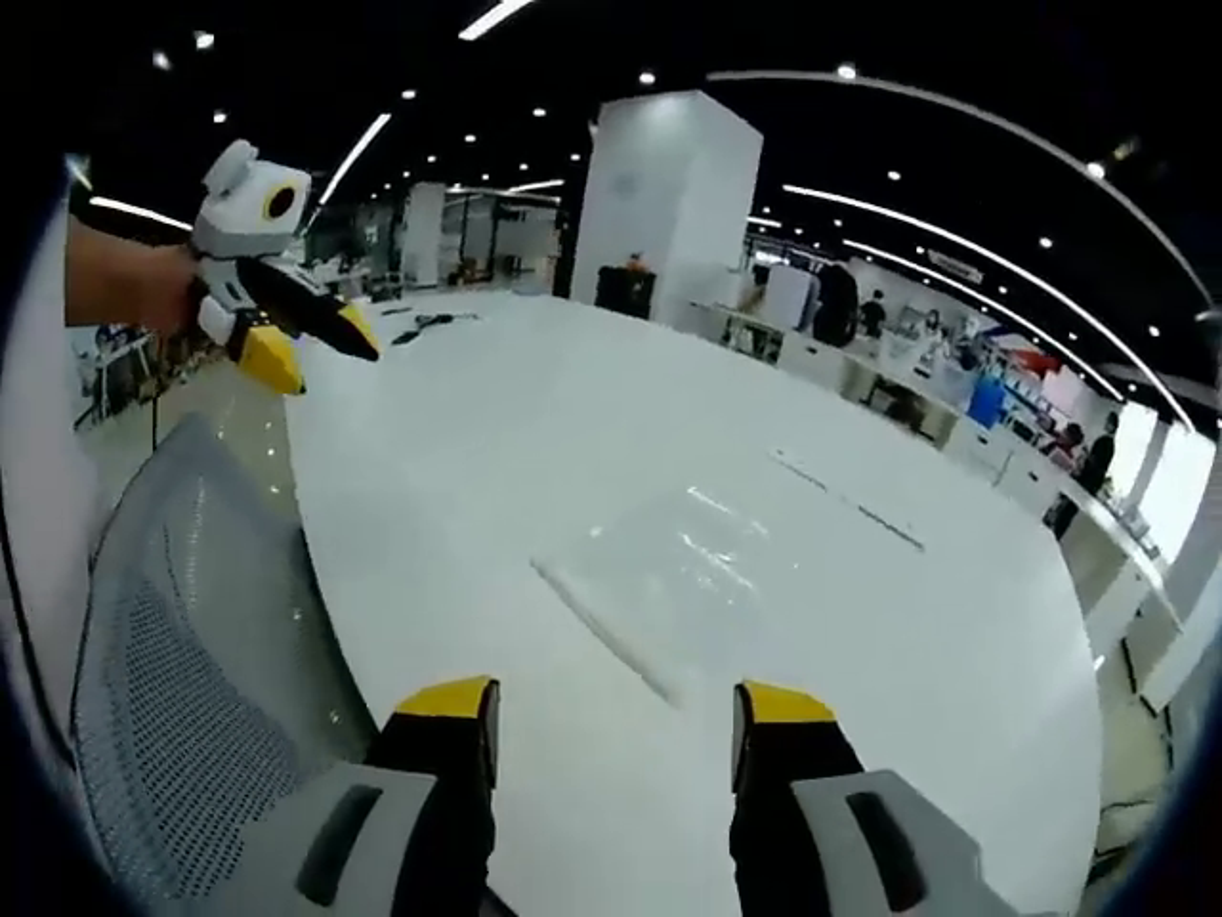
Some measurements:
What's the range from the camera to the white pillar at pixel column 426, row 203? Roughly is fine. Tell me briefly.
The camera is 453 cm from the white pillar at pixel column 426, row 203.
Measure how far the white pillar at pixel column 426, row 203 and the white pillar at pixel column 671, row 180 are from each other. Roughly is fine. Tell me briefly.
Looks like 436 cm.
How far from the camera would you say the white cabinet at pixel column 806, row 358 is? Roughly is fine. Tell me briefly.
It's 237 cm away.
